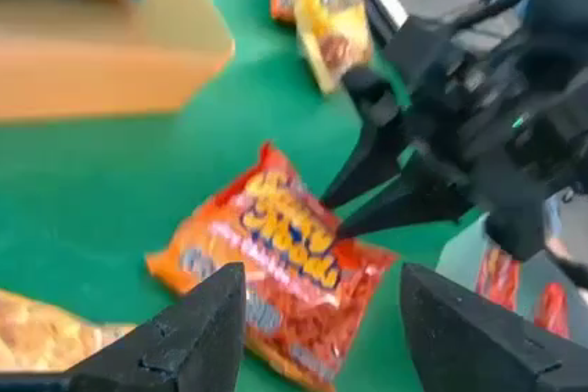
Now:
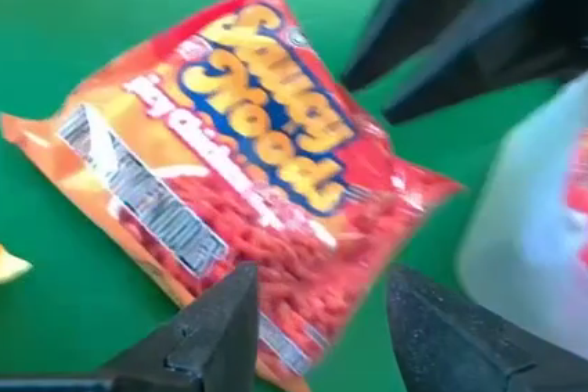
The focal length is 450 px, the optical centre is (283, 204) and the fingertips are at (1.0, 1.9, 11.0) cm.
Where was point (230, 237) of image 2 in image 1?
[283, 310]
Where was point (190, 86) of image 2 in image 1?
[248, 225]
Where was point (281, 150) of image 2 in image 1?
[302, 254]
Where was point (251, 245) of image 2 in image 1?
[295, 313]
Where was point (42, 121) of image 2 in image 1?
[164, 253]
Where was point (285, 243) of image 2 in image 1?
[313, 308]
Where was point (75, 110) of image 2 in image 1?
[184, 246]
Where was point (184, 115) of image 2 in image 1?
[249, 243]
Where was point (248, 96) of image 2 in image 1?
[279, 226]
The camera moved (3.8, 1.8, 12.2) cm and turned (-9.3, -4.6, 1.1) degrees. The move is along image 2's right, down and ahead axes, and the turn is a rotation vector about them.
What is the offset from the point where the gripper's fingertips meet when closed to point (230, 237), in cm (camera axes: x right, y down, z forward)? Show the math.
In image 1: (283, 310)
Lens distortion: small
Corrected for the turn = (283, 310) rotated by (9.3, 4.6, -1.1) degrees = (320, 235)
Shift in x = 320 - 230 = 90 px
Pixels from centre = 320 - 283 = 37 px
Depth = (focal length * move right - pixels from centre * move ahead) / shift = (450 * 3.8 - 37 * 12.2) / 90 = (1710 - 451.4) / 90 = 1258.6 / 90 = 14.0 cm
Right of the camera = (x - centre x) * depth / focal length = (230 - 283) * 14.0 / 450 = -1.6 cm
Down from the camera = (y - centre y) * depth / focal length = (237 - 204) * 14.0 / 450 = 1.0 cm
Offset = (right, down, depth) - fingertips = (-1.6, 1.0, 14.0) - (1.0, 1.9, 11.0) = (-2.6, -0.9, 3.0) cm
Between the fingers? no
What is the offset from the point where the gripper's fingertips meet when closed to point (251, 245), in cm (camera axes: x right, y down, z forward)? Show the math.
In image 1: (295, 313)
Lens distortion: small
Corrected for the turn = (295, 313) rotated by (9.3, 4.6, -1.1) degrees = (332, 238)
Shift in x = 332 - 251 = 81 px
Pixels from centre = 332 - 283 = 49 px
Depth = (focal length * move right - pixels from centre * move ahead) / shift = (450 * 3.8 - 49 * 12.2) / 81 = (1710 - 597.8) / 81 = 1112.2 / 81 = 13.7 cm
Right of the camera = (x - centre x) * depth / focal length = (251 - 283) * 13.7 / 450 = -1.0 cm
Down from the camera = (y - centre y) * depth / focal length = (245 - 204) * 13.7 / 450 = 1.2 cm
Offset = (right, down, depth) - fingertips = (-1.0, 1.2, 13.7) - (1.0, 1.9, 11.0) = (-2.0, -0.7, 2.7) cm
Between the fingers? no
